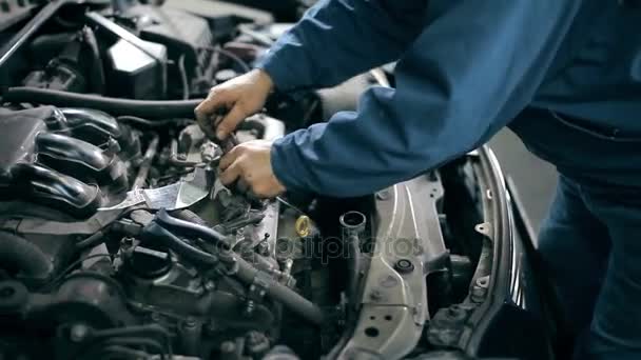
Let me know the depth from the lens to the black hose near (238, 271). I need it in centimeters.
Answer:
163.9cm.
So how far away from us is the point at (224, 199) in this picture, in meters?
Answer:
1.770m.
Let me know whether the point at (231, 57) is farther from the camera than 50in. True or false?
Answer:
True.
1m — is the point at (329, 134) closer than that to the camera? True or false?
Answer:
False.
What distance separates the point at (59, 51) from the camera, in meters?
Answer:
2.119m.
